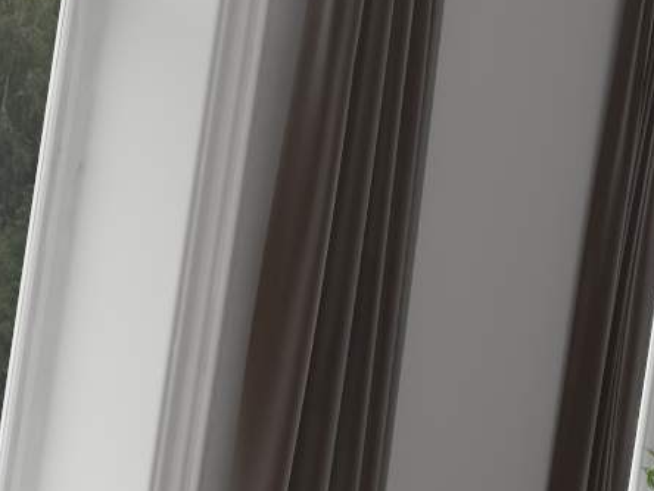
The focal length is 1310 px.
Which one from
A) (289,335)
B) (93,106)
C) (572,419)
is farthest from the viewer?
(572,419)

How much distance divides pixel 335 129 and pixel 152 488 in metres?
0.72

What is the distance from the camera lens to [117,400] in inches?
93.4

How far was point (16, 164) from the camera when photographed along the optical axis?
7.95 feet

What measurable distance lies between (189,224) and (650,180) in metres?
1.83

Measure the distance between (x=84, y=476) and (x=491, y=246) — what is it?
4.00 ft

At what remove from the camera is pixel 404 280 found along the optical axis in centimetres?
262

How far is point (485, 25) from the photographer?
9.99 ft

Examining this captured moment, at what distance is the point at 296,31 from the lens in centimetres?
248

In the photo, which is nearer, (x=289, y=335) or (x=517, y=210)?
(x=289, y=335)

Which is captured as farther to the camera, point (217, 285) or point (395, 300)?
point (395, 300)

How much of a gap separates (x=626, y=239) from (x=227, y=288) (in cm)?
168

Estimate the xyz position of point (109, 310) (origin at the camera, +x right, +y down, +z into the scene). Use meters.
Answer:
(-0.40, 0.12, 2.41)

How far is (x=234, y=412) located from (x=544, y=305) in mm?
1258

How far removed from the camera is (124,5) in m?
2.49

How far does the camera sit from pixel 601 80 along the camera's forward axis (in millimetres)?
3581

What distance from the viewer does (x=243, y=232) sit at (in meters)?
2.40

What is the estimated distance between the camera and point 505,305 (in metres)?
3.25

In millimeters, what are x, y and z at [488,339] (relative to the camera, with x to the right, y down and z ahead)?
(397, 232, 3196)

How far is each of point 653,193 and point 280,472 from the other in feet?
6.12

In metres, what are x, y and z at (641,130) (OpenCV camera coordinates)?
(0.88, -0.32, 3.66)

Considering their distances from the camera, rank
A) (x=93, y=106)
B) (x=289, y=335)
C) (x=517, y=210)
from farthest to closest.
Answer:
(x=517, y=210), (x=93, y=106), (x=289, y=335)
